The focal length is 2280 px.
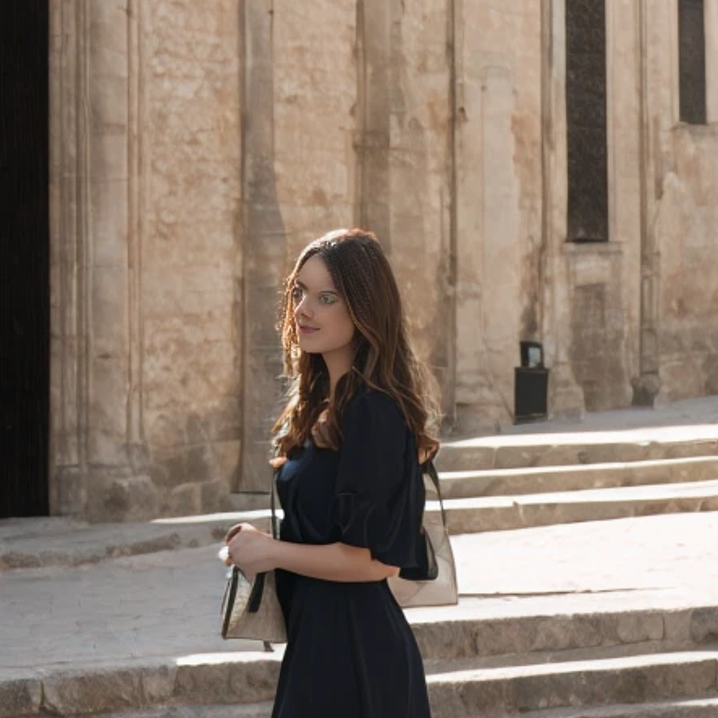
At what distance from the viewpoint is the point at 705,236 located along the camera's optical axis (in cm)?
2370

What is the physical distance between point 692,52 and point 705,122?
2.41 ft

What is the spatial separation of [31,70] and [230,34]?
57.3 inches

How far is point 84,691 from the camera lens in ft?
24.9

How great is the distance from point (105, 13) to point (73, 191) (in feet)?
3.55

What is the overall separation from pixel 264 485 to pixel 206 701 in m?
6.98

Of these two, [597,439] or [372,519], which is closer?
[372,519]

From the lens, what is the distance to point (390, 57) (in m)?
16.2

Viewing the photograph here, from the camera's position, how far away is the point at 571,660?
8294 millimetres

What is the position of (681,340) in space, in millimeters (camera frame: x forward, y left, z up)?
(23027, -3252, 188)

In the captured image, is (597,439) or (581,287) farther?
(581,287)

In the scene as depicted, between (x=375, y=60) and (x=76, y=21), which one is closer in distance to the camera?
(x=76, y=21)

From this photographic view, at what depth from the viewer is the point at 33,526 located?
13105 millimetres

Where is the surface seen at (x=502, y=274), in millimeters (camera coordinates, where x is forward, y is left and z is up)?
(18315, -1148, 681)

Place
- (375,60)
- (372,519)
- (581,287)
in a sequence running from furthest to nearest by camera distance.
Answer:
(581,287), (375,60), (372,519)

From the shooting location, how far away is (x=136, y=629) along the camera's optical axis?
9.06 m

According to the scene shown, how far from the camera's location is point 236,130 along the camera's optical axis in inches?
579

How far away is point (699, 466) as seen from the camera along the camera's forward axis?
1518 cm

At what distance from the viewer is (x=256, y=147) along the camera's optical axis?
14.8 m

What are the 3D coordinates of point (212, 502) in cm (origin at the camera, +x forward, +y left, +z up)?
(1438, 92, -90)

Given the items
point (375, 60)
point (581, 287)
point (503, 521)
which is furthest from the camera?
point (581, 287)

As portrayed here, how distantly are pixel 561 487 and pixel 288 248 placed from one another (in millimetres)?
2382

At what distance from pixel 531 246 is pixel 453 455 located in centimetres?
426
